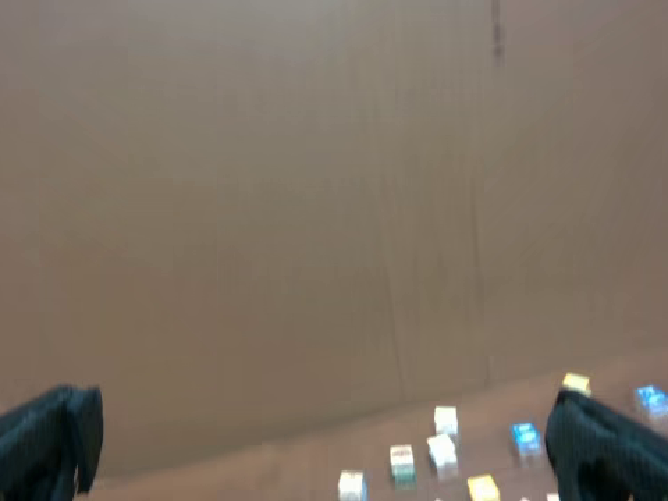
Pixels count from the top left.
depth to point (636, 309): 77.2cm.
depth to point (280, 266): 65.6cm.
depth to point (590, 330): 76.9cm.
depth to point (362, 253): 66.6cm.
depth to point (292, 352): 70.2cm.
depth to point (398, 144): 62.5cm.
